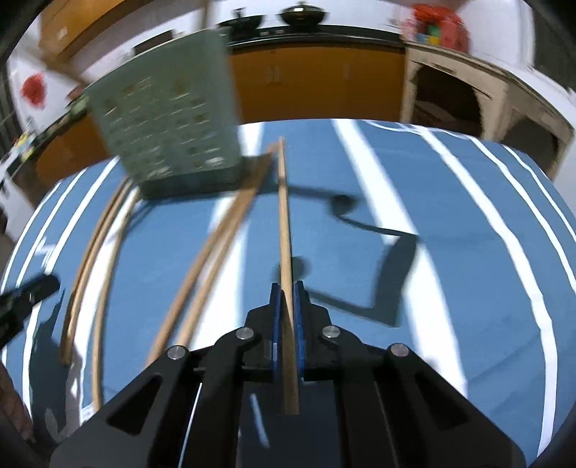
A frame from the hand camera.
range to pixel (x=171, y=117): 14.0 centimeters
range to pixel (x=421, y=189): 18.6 centimeters
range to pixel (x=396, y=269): 13.5 centimeters
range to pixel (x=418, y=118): 96.5 centimeters
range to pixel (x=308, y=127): 27.7 centimeters
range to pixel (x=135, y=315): 12.4 centimeters
